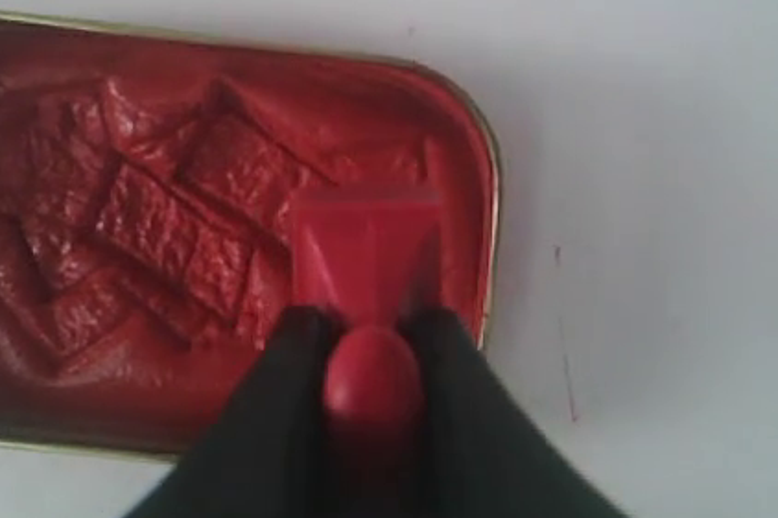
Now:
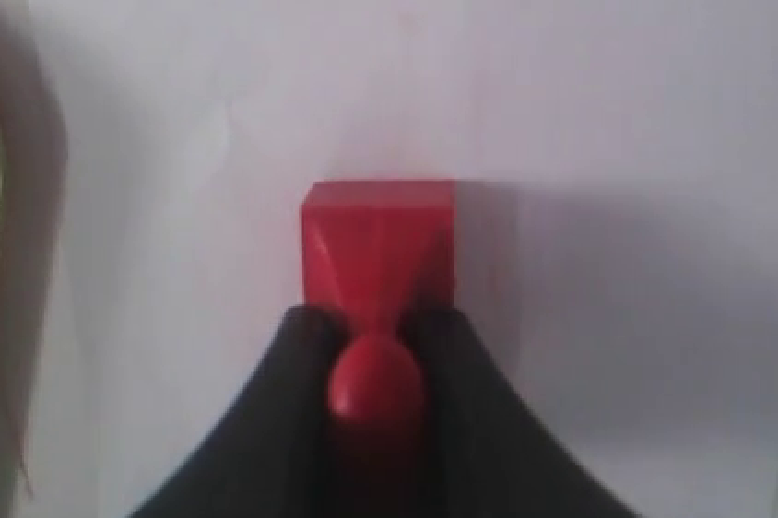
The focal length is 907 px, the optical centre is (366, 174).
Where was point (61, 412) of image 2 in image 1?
out of view
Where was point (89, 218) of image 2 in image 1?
out of view
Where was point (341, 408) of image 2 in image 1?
moved
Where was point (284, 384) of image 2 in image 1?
on the gripper
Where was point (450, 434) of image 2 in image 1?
on the gripper
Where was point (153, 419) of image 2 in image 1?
out of view
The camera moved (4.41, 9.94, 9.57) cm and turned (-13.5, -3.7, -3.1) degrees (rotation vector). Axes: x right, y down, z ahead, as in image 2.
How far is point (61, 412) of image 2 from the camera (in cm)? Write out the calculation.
Match in image 1: out of view, so can't triangulate
Depth by eye ≈ 14.1 cm
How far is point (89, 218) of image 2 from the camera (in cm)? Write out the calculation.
Match in image 1: out of view, so can't triangulate
Depth by eye ≈ 13.1 cm
